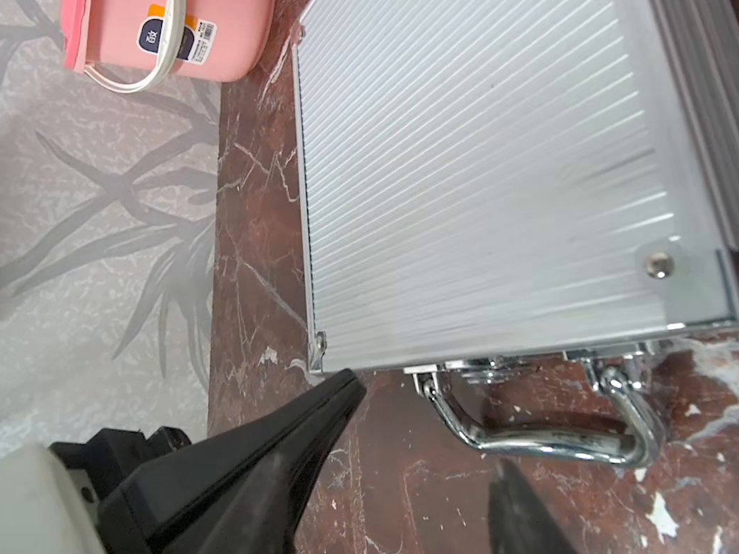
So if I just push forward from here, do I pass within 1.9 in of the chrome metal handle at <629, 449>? No.
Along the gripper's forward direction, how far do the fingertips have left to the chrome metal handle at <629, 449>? Approximately 54 mm.
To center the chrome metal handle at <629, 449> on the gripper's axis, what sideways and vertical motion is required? Right 88 mm, down 60 mm.
